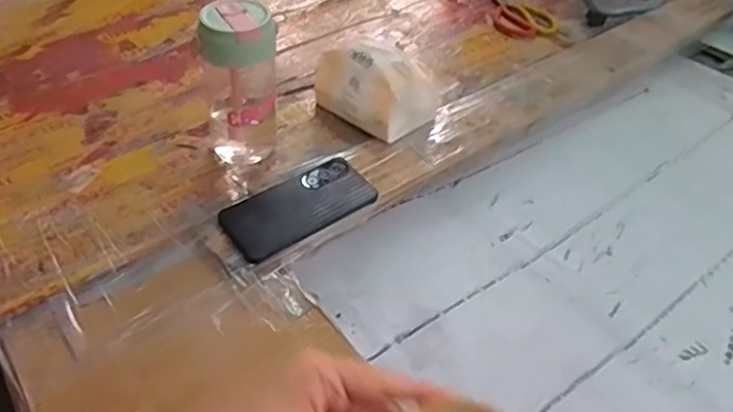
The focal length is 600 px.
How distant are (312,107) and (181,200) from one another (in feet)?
0.778

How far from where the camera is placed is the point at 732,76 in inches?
39.51

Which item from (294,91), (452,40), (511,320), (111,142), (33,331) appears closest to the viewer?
(33,331)

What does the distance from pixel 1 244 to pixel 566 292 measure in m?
0.608

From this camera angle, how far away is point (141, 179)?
69.2 centimetres

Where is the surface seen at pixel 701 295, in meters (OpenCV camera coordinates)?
(0.354, 0.094, 0.671)

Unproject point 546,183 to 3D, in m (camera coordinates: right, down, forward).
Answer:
(0.232, -0.030, 0.795)

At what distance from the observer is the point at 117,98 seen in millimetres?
797

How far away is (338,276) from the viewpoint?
0.662 metres

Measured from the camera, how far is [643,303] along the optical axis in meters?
0.663

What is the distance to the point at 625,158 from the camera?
0.831m

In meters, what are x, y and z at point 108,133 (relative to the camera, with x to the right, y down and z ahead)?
(-0.335, -0.094, 0.750)

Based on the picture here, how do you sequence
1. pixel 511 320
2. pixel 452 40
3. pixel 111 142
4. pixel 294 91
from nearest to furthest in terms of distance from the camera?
pixel 511 320
pixel 111 142
pixel 294 91
pixel 452 40

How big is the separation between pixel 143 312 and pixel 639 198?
0.606 metres

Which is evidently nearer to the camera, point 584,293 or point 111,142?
point 584,293

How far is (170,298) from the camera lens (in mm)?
581

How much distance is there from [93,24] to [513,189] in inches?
28.34

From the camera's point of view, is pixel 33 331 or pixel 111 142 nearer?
pixel 33 331

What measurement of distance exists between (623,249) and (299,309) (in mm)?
387

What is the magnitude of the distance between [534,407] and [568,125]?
443mm

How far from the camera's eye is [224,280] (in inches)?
23.45

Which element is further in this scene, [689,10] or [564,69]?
[689,10]

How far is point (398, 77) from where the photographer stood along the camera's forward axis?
0.716 meters
